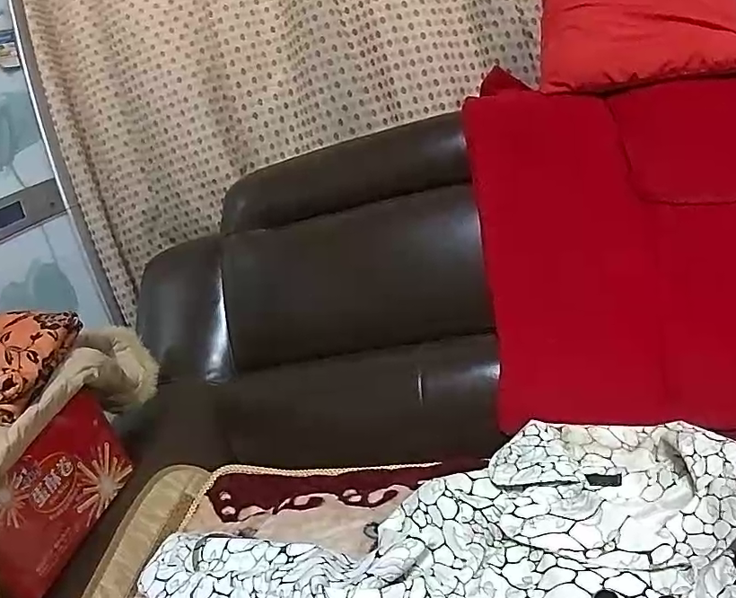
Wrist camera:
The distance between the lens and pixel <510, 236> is eighty-two centimetres.
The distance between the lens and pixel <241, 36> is one hundred twenty-nine centimetres.
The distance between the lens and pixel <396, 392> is eighty-four centimetres.
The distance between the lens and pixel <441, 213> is eighty-nine centimetres.
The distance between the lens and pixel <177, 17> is one hundred twenty-six centimetres.
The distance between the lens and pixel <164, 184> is one hundred forty-three centimetres.
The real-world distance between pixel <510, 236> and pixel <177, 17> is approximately one hundred seven centimetres.
